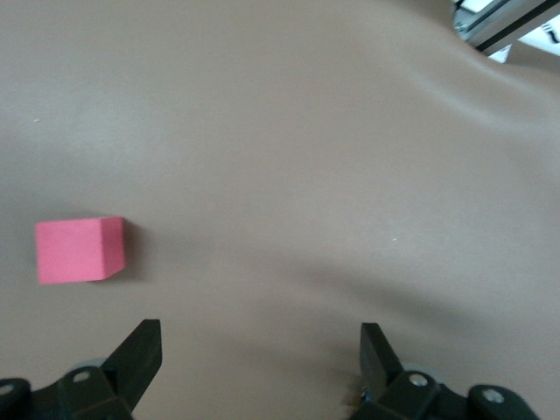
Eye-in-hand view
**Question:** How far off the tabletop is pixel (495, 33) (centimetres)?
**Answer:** It's 3.8 cm up.

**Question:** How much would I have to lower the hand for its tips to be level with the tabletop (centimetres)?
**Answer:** The drop is 23.6 cm.

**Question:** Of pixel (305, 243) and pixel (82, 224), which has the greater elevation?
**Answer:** Pixel (82, 224) is higher.

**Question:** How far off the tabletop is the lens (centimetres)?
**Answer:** The camera is at 39.8 cm.

